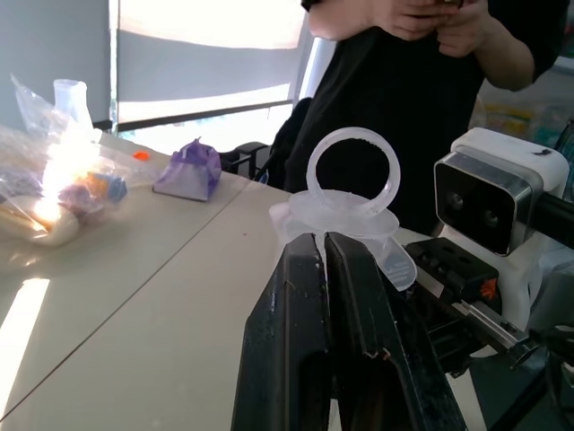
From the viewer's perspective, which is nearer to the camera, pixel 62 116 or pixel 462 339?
pixel 462 339

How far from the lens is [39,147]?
0.45m

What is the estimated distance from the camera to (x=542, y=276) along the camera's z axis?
7.45 inches

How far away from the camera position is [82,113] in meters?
0.59

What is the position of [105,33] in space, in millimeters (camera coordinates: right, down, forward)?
(-451, -458, 878)

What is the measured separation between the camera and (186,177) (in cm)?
58.3

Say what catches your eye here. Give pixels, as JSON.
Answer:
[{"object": "white plunger", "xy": [354, 173]}]

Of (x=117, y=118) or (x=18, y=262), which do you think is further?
(x=117, y=118)

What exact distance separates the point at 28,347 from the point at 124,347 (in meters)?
0.08

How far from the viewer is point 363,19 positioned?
2.219ft

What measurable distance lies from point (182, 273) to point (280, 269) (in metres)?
0.38

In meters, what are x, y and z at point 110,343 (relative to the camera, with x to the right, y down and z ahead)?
(-0.162, 0.119, 0.325)

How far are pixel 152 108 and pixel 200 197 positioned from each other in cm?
66.1

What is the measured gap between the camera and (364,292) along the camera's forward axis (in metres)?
0.07

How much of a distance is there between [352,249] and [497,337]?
0.10 m

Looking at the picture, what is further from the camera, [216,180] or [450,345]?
[216,180]

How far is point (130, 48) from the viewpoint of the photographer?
38.08 inches

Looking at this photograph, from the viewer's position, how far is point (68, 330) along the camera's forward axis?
12.83 inches
